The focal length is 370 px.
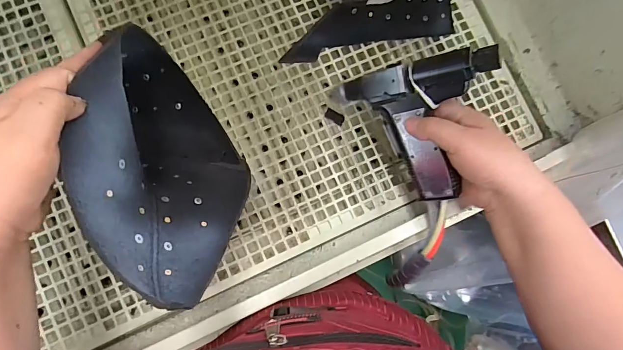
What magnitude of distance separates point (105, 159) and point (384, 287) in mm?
1024

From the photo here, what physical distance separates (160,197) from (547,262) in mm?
316

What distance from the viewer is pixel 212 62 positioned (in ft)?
1.36

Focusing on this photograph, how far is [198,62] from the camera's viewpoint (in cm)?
41.1

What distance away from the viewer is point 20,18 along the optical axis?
0.40 m

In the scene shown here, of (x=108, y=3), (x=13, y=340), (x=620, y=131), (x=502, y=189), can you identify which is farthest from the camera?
(x=108, y=3)

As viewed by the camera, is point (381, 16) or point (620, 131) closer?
point (620, 131)

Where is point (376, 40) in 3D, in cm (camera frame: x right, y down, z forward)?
(7.6, -15.9, 43.8)

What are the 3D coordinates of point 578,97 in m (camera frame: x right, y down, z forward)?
(0.313, -0.091, 0.441)

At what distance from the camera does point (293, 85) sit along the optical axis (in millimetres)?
419

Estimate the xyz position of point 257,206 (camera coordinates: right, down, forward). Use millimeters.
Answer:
(-60, 34, 398)

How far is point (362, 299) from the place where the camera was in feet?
1.17

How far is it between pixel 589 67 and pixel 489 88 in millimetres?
100

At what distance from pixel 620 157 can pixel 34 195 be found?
45.5 centimetres

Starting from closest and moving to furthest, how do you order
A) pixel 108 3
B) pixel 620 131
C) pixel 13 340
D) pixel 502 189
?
pixel 13 340
pixel 502 189
pixel 620 131
pixel 108 3

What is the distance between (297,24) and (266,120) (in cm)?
12.1

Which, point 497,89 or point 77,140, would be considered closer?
point 77,140

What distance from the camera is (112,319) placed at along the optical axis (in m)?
0.37

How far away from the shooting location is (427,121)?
1.073 feet

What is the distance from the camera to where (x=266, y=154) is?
0.41m

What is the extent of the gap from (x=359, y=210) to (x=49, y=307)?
338 mm

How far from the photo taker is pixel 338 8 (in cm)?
41.9

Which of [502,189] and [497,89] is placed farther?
[497,89]
